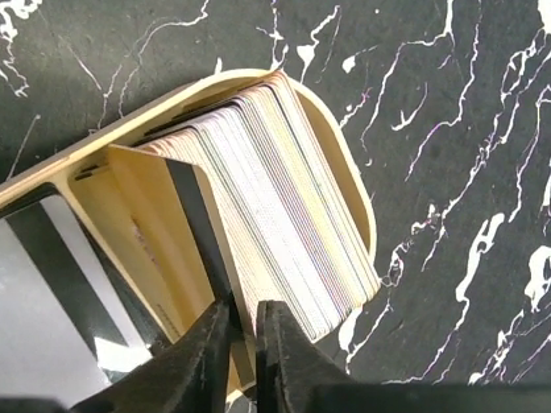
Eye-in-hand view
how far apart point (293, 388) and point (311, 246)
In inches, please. About 4 inches
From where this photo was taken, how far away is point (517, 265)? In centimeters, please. About 29 centimeters
